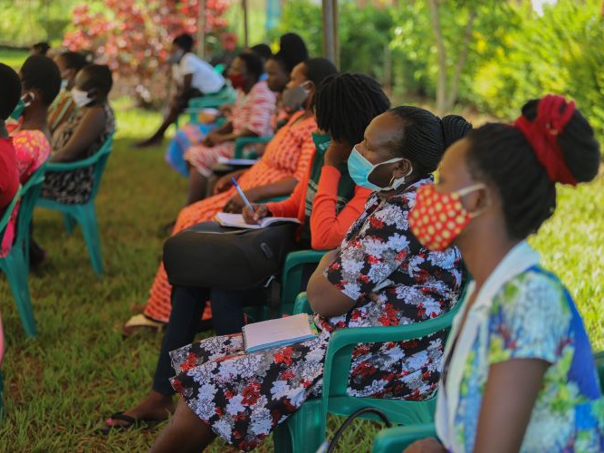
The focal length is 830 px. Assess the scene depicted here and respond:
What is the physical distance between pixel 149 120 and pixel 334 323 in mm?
10666

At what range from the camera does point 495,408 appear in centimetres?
151

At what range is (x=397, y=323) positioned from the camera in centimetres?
240

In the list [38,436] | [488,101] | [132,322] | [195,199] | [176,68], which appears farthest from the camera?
[488,101]

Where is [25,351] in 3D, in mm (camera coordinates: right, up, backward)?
(-1307, -589, -3923)

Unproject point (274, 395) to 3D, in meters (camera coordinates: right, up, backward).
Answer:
(-0.08, -0.48, -2.34)

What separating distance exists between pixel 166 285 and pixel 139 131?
7815 mm

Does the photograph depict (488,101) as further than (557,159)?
Yes

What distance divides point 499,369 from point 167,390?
193 centimetres

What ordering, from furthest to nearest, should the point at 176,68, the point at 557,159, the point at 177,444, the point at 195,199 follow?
the point at 176,68, the point at 195,199, the point at 177,444, the point at 557,159

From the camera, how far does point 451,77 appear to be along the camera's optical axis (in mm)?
12278

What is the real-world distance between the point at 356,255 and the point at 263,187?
186 cm

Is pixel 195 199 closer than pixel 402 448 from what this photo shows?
No

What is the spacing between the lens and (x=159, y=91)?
44.8 feet

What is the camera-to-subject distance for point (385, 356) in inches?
96.0

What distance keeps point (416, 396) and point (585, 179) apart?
110 cm

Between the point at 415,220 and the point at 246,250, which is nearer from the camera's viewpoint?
the point at 415,220

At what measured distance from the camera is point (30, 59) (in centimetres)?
457

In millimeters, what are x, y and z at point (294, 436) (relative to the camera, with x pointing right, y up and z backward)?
(-21, -594, -2359)

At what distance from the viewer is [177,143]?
7.03 m

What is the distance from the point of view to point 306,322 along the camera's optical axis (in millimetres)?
2577

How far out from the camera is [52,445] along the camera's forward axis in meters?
3.05

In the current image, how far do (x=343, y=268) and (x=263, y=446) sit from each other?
3.30 ft
